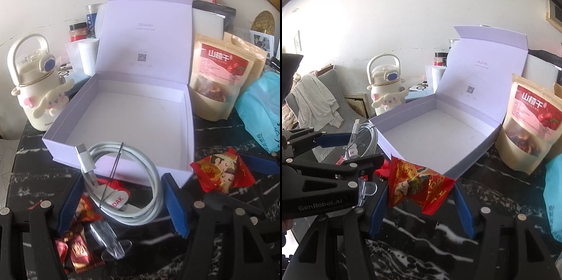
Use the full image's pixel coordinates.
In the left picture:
Input: Range to the dark marble worktop near (42, 172)? I need it in millimetres. Leave out the unit.
Output: 218
Input: Estimate the distance from the camera to the open white box near (186, 128). I need it in millimetres. Leave out the unit.
Output: 257
Input: For the surface at (95, 245) and the surface at (124, 98), which is farther from the camera?
Output: surface at (124, 98)
Input: Guess how far the surface at (84, 71) is from the lens. I need it in millimetres. Leave out the unit.
Output: 383
